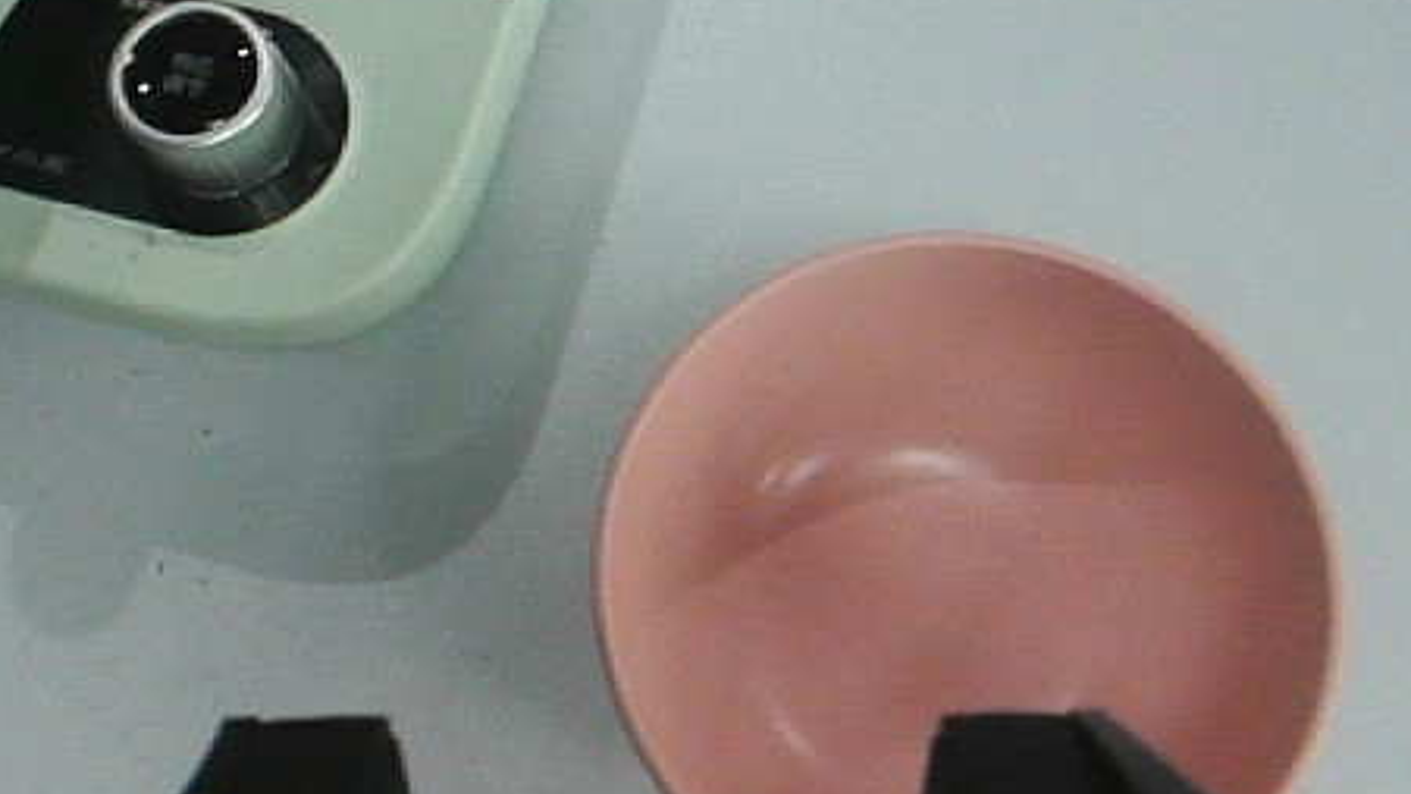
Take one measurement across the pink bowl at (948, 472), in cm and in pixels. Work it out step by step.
True span ~ 13.1 cm
Edges: (615, 683), (1298, 451)
Span in the image = sqrt((1298 - 615)**2 + (683 - 451)**2) = 721 px
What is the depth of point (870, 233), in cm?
36.7
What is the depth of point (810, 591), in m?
0.329
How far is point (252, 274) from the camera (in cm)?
30.7
